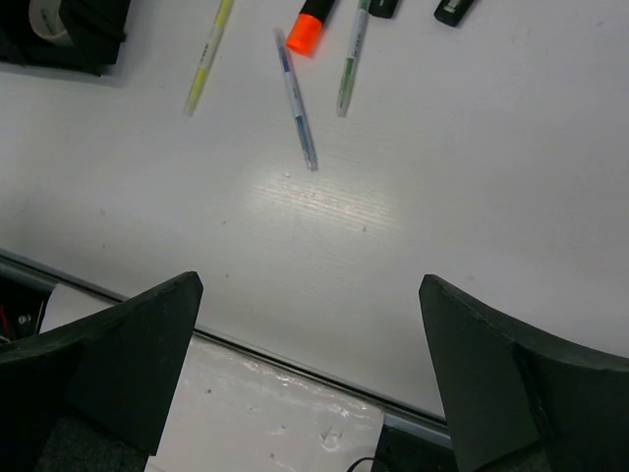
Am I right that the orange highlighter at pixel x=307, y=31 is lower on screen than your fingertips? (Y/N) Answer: N.
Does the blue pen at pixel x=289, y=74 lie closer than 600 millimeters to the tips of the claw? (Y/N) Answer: Y.
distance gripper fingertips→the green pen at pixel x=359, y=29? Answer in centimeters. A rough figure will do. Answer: The green pen at pixel x=359, y=29 is 30 centimeters away.
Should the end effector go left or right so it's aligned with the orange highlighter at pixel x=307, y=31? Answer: Left, as far as I can tell.
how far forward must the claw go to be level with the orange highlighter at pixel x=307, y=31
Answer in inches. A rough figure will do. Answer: Approximately 12 inches.
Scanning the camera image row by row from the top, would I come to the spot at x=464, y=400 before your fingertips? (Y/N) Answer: N.
